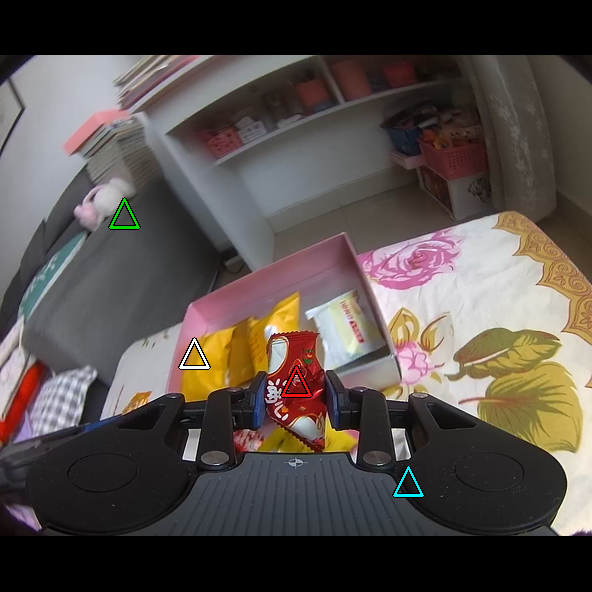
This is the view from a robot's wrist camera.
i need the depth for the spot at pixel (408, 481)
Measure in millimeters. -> 47 mm
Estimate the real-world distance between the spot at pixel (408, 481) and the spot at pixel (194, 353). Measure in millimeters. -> 299 mm
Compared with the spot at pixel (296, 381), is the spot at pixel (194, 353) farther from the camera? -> yep
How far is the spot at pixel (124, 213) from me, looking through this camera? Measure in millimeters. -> 686 mm
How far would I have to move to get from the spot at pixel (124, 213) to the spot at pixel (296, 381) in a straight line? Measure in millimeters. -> 841 mm
